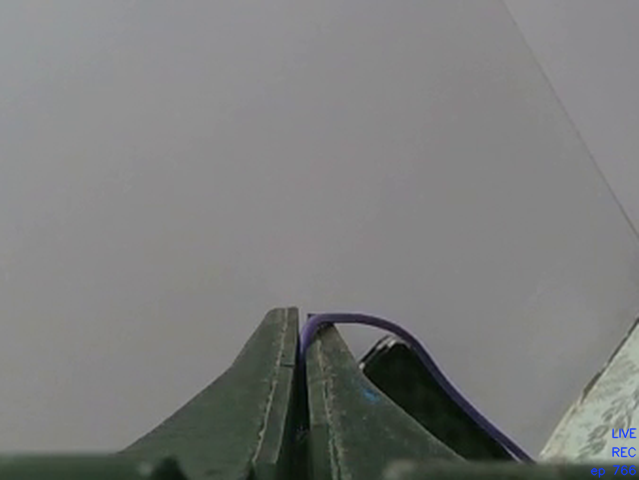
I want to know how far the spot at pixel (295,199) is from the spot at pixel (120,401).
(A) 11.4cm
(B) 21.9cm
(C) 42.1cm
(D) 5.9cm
(B)
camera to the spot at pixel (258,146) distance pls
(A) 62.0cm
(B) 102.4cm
(A)
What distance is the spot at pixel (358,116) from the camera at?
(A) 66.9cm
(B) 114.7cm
(A)
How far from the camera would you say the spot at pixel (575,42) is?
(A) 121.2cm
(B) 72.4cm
(B)
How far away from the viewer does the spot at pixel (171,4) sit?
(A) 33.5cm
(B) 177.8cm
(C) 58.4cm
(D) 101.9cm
(C)
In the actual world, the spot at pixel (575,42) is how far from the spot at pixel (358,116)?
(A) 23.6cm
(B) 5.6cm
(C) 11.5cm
(A)
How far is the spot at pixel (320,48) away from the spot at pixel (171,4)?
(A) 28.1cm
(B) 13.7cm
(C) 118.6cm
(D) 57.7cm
(B)
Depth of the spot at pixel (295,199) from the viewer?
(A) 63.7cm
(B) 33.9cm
(A)
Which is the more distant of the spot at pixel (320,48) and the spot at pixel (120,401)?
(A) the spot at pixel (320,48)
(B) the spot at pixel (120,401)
(A)
